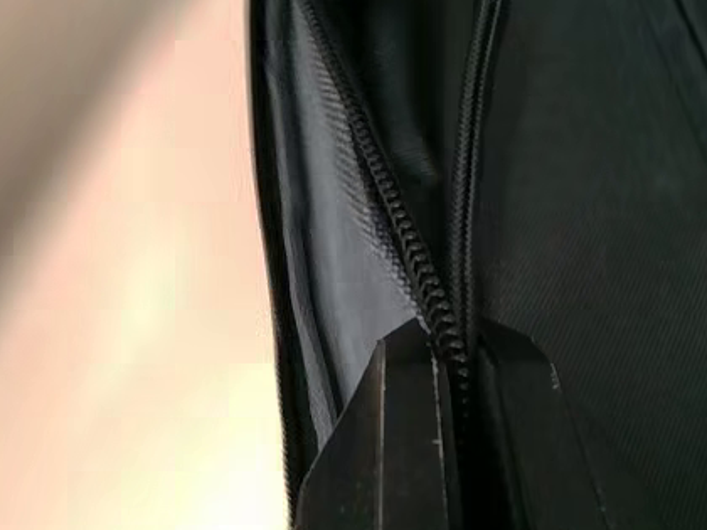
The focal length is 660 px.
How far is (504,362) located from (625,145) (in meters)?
0.08

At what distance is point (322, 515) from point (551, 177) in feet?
0.28

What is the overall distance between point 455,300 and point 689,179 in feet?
0.24

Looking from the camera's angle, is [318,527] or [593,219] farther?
[593,219]

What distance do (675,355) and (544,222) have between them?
0.03 meters

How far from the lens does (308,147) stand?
114 mm

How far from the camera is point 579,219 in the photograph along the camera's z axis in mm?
120

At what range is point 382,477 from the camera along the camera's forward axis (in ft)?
0.20

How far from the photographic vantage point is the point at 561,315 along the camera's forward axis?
0.11 meters

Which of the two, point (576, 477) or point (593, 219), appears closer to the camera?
point (576, 477)

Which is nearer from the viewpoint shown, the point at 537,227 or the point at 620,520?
the point at 620,520

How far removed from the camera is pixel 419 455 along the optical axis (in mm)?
64

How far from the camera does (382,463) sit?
64 millimetres

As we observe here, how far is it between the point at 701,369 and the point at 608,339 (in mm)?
17

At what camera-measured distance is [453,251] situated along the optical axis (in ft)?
0.30

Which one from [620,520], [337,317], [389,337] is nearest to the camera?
[620,520]

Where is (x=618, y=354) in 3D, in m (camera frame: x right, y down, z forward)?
(0.045, 0.015, 0.110)

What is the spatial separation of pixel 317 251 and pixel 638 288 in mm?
58

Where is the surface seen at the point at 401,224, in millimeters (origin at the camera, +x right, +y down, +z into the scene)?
(7, -5, 88)

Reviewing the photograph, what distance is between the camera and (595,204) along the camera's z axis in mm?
123

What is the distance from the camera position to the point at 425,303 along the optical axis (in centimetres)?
8.4

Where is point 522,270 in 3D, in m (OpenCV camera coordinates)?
(0.029, 0.001, 0.112)

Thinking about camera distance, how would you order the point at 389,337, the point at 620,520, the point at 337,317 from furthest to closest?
the point at 337,317 > the point at 389,337 > the point at 620,520
